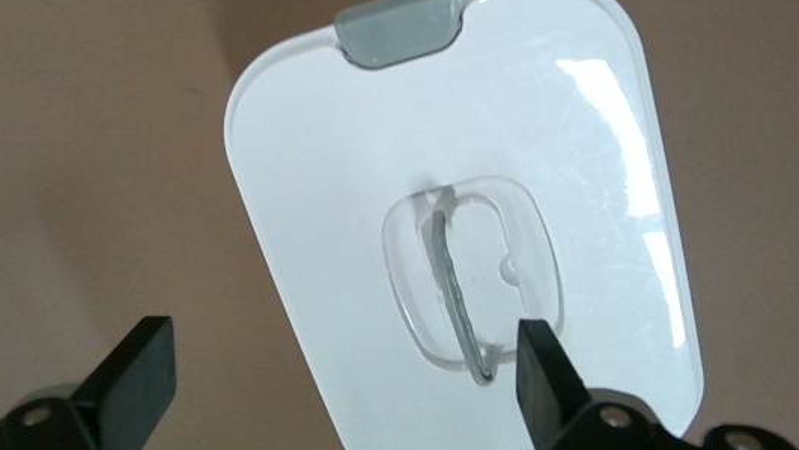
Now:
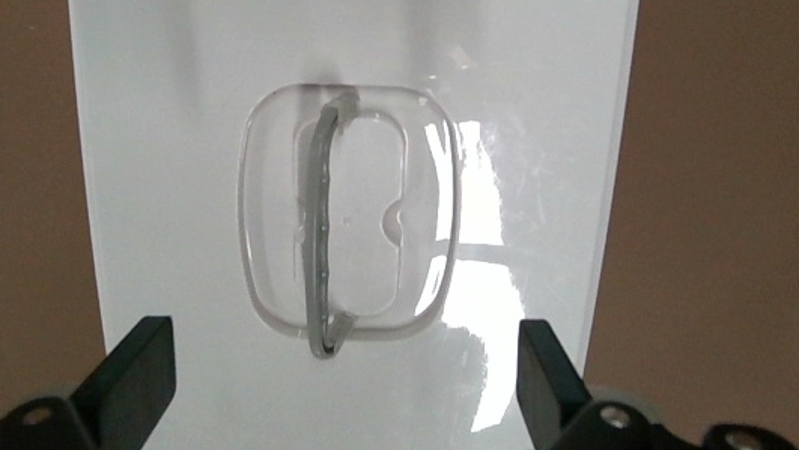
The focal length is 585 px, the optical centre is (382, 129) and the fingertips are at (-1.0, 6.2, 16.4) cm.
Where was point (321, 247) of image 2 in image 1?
[459, 307]
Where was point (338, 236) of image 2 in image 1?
[470, 292]
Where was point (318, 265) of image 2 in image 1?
[462, 318]
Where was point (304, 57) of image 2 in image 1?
[407, 176]
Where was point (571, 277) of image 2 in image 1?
[659, 276]
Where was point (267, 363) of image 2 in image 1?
[445, 395]
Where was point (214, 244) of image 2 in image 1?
[382, 320]
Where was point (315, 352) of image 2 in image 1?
[477, 382]
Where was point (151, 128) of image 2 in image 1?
[316, 253]
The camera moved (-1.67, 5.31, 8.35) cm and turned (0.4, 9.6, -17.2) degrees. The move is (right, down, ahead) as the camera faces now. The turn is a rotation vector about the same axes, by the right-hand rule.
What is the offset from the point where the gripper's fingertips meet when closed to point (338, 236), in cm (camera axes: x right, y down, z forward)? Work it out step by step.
Same point in image 1: (470, 292)
Lens distortion: small
With the camera's turn undone = (470, 292) rotated by (-0.4, -9.6, 17.2) degrees = (320, 300)
Disparity in y = 300 - 236 = 64 px
Pixels from centre = 300 - 129 = 171 px
Depth = (focal length · move down - pixels from centre · move ahead) / disparity = (585 · 5.31 - 171 · 8.35) / 64 = (3106.35 - 1427.85) / 64 = 1678.5 / 64 = 26.2 cm
Right of the camera = (x - centre x) · depth / focal length = (338 - 382) · 26.2 / 585 = -2.0 cm
Down from the camera = (y - centre y) · depth / focal length = (236 - 129) · 26.2 / 585 = 4.8 cm
From the fingertips = (right, down, depth) - fingertips = (-2.0, 4.8, 26.2) - (-1.0, 6.2, 16.4) = (-1.0, -1.4, 9.8) cm
If I closed now, would that point be between the fingertips? no
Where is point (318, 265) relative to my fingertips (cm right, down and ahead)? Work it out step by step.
Same point in image 1: (462, 318)
Lens distortion: small
With the camera's turn undone = (462, 318) rotated by (-0.4, -9.6, 17.2) degrees = (305, 323)
Disparity in y = 323 - 265 = 58 px
Pixels from centre = 323 - 129 = 194 px
Depth = (focal length · move down - pixels from centre · move ahead) / disparity = (585 · 5.31 - 194 · 8.35) / 58 = (3106.35 - 1619.9) / 58 = 1486.45 / 58 = 25.6 cm
Right of the camera = (x - centre x) · depth / focal length = (318 - 382) · 25.6 / 585 = -2.8 cm
Down from the camera = (y - centre y) · depth / focal length = (265 - 129) · 25.6 / 585 = 6.0 cm
From the fingertips = (right, down, depth) - fingertips = (-2.8, 6.0, 25.6) - (-1.0, 6.2, 16.4) = (-1.8, -0.2, 9.2) cm
If I closed now, would that point be between the fingertips? no
